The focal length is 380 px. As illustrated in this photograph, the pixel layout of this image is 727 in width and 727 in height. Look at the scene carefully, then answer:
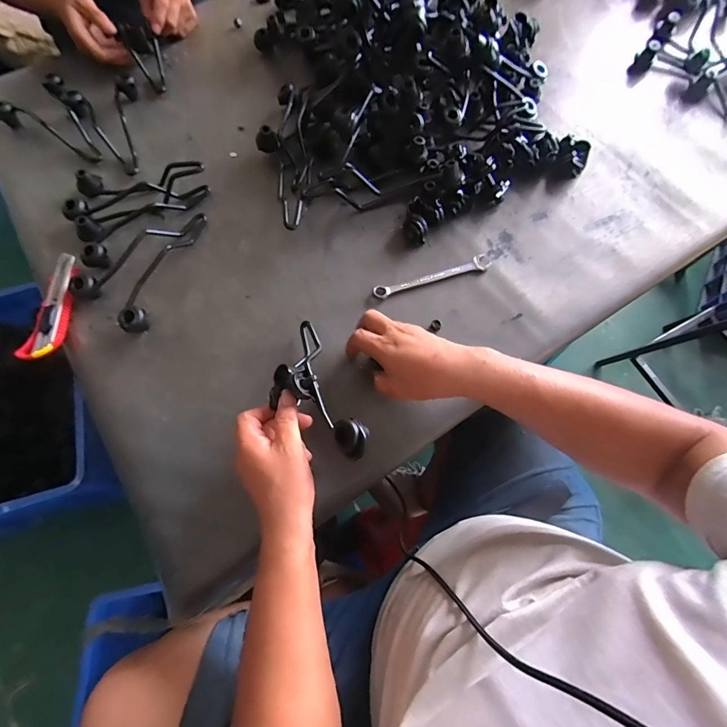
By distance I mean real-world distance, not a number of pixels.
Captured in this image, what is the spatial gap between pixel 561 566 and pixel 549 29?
2.847 ft

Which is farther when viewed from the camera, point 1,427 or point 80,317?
point 1,427

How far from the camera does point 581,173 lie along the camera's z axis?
1.917 ft

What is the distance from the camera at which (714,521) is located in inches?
11.57

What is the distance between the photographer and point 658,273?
21.14 inches

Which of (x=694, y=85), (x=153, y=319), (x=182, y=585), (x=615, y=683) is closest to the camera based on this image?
(x=615, y=683)

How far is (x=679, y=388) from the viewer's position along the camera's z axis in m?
1.30

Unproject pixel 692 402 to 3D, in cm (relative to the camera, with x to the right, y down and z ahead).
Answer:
(110.2, 12.9, 127.4)

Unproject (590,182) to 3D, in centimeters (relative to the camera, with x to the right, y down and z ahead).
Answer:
(35.2, -28.0, 58.9)

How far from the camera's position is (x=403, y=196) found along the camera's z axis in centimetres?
55.7

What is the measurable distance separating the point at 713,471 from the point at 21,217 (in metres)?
0.86

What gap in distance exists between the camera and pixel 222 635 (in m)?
0.43

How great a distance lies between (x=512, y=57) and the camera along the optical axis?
623 millimetres

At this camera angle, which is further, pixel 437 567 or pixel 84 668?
pixel 84 668

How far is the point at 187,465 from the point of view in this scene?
0.43 metres

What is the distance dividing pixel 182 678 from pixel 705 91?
1.12m

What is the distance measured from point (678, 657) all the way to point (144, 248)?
2.216 feet

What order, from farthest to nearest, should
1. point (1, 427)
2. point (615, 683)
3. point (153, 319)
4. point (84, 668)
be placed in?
point (1, 427) → point (84, 668) → point (153, 319) → point (615, 683)

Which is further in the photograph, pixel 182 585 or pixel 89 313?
pixel 89 313

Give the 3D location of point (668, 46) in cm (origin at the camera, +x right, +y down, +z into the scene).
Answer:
(52.6, -54.7, 65.6)

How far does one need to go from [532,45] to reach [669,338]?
89.4cm

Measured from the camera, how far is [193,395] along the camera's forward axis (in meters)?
0.47

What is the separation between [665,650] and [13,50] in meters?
1.98
